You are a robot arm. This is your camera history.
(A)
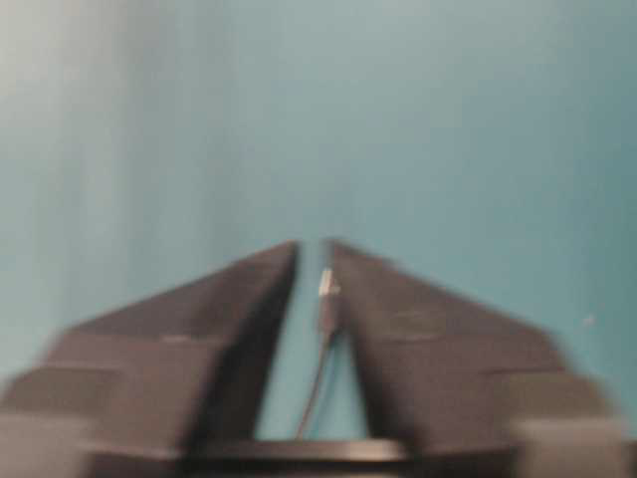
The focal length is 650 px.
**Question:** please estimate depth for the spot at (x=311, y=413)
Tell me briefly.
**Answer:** It's 30.3 centimetres away.

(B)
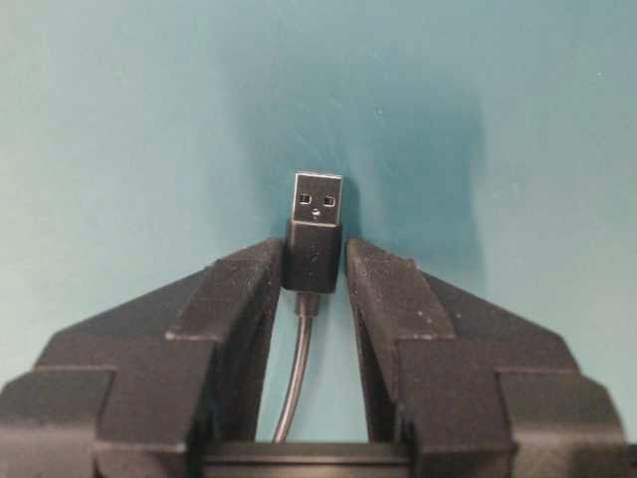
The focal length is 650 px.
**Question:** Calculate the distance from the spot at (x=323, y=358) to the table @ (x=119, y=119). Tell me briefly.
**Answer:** Approximately 8.3 centimetres.

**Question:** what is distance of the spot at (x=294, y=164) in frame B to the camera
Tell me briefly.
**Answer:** It's roughly 16.6 centimetres from the lens.

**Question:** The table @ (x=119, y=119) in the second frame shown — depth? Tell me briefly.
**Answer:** 16.5 centimetres from the camera.

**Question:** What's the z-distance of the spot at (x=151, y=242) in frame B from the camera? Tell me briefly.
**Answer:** Approximately 17.3 centimetres.

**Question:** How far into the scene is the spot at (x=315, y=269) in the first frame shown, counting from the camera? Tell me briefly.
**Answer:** Around 31.5 centimetres.

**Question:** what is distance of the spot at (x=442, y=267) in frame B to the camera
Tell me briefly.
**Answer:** It's roughly 17.2 centimetres from the lens.

